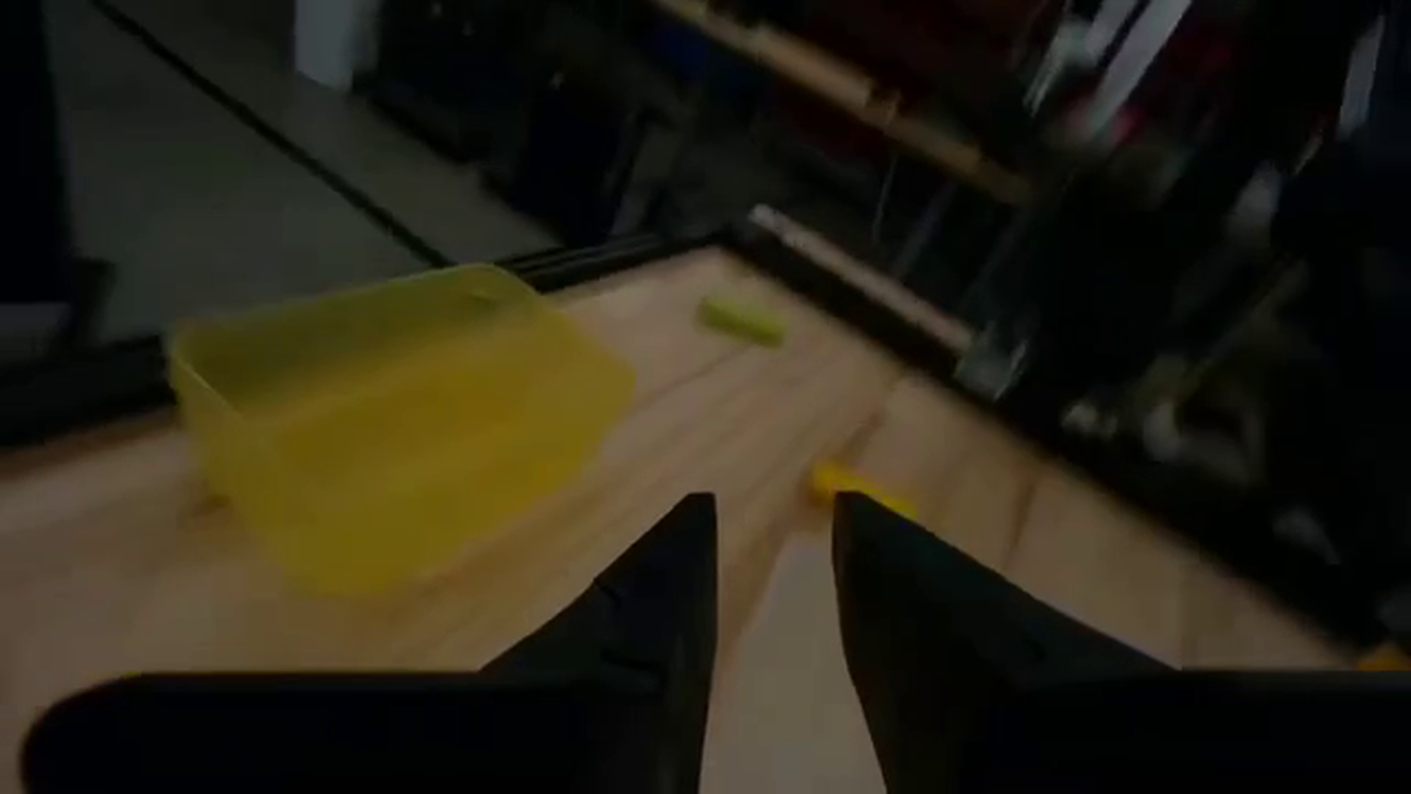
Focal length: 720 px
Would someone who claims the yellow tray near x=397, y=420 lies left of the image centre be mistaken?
No.
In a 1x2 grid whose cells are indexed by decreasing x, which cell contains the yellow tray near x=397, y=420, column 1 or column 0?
Column 1.
